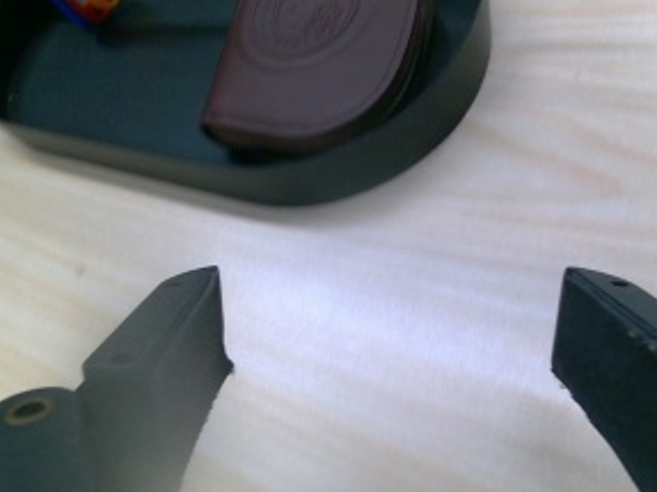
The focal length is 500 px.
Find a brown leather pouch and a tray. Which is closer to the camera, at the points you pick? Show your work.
Brown leather pouch: at (323, 49), depth ~ 19.1 cm
Tray: at (97, 92), depth ~ 27.5 cm
Comparison: 19.1 < 27.5
Closer to the camera: brown leather pouch
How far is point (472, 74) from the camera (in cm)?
18.6
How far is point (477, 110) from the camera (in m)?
0.194
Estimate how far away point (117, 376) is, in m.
0.066
